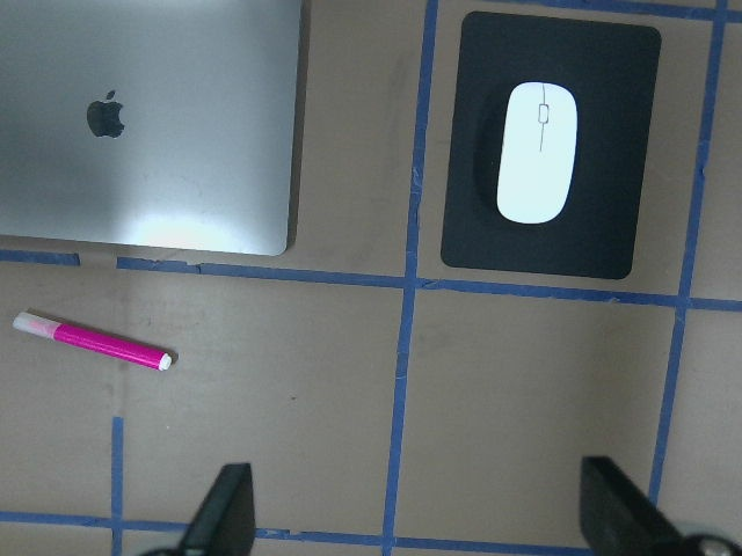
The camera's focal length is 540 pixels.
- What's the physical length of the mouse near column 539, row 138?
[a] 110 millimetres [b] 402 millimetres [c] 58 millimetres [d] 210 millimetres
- [a] 110 millimetres
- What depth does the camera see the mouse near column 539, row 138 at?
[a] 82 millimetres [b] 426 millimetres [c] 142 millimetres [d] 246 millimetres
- [b] 426 millimetres
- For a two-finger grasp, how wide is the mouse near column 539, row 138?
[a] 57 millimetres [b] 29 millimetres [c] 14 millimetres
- [a] 57 millimetres
